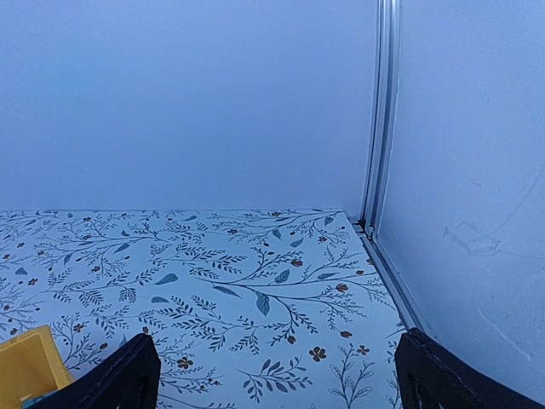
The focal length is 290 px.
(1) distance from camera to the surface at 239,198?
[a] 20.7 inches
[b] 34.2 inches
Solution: [a]
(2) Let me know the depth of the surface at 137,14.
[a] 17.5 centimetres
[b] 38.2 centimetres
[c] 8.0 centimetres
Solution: [b]
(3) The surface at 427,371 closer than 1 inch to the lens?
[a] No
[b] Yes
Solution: [a]
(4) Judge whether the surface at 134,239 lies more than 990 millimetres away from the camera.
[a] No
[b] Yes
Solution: [a]
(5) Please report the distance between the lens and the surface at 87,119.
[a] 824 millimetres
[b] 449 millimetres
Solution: [b]
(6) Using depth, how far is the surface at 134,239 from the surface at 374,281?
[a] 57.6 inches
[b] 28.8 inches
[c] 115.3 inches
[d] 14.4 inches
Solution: [d]
